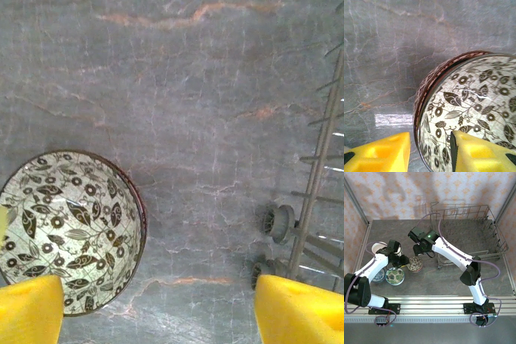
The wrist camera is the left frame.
> Robot, how far forward along the gripper's pointing direction is the brown-white leaf-patterned bowl located at <69, 226> from your fingertips? Round it. Don't use digits.
fourteen centimetres
> Lateral offset direction of the brown-white leaf-patterned bowl located at <69, 226> relative to the TCP: left or right?
left
